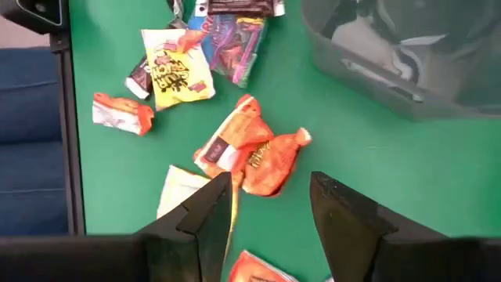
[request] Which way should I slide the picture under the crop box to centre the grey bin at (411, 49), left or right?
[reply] left
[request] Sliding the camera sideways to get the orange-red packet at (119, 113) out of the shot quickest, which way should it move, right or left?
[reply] right
